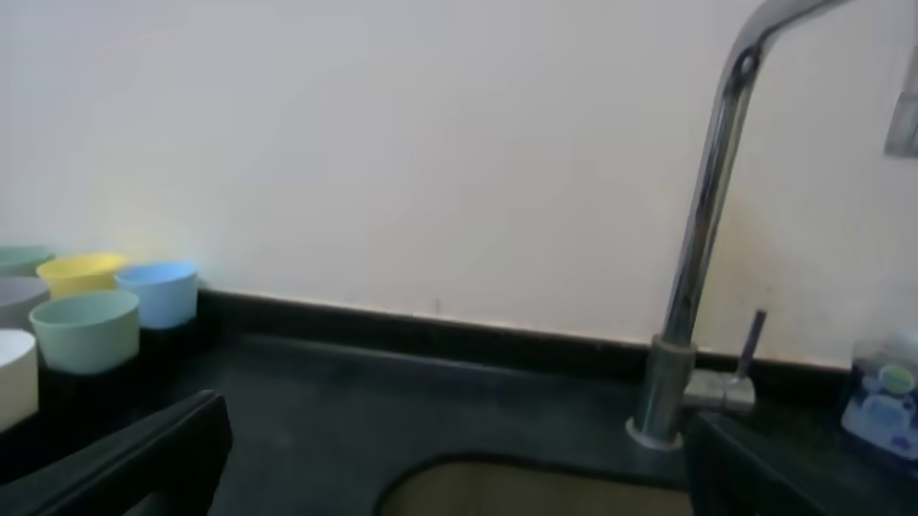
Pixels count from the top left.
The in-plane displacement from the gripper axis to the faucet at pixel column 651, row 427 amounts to 16.0 centimetres right and 23.3 centimetres down.
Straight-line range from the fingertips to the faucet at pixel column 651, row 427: 35.5 centimetres.
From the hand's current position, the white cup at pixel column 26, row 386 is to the left.
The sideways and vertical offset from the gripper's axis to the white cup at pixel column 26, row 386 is 31.0 centimetres left and 15.9 centimetres down.
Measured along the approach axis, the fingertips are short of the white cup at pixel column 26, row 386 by 17.5 centimetres.
